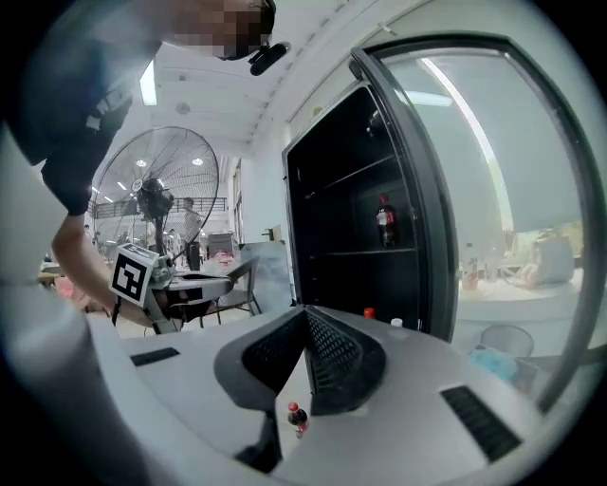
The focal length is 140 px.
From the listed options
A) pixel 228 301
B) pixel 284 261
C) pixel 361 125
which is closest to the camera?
pixel 361 125

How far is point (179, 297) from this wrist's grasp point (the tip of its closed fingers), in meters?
0.195

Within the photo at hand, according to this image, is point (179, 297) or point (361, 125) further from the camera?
point (361, 125)

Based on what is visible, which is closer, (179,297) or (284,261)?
(179,297)

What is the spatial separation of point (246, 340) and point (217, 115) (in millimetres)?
3216

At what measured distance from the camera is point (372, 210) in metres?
0.542

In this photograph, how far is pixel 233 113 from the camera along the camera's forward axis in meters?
1.908

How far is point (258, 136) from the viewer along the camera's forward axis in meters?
2.479

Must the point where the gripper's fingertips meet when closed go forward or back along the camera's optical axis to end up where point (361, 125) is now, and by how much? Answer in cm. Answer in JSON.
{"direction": "forward", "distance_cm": 19.4}

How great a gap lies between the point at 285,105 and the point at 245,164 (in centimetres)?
215.8

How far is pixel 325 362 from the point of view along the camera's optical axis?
8.0cm

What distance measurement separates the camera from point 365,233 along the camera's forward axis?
56.9 centimetres

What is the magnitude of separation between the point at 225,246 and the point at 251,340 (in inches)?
127.32

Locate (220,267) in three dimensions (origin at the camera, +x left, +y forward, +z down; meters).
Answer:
(1.246, 1.870, 0.451)

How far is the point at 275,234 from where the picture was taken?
1893 mm

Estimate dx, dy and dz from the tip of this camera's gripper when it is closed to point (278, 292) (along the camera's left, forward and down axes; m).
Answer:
(0.312, 1.448, 0.596)

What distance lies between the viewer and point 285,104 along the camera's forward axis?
5.637 ft

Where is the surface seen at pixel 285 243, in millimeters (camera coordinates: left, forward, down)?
(253, 1687, 86)

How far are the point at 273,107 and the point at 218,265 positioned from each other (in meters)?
2.627

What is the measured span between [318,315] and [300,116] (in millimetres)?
2429

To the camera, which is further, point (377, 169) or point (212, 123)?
point (212, 123)

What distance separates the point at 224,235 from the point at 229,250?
364 millimetres

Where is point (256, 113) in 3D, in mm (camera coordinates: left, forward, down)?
(903, 2044, -2237)

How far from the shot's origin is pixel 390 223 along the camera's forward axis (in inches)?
14.93

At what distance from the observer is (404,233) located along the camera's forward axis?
0.441 metres

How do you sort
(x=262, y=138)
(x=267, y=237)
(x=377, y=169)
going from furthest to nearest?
(x=262, y=138)
(x=267, y=237)
(x=377, y=169)

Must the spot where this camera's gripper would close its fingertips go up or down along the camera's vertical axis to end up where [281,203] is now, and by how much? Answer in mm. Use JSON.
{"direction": "up", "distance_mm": 479}
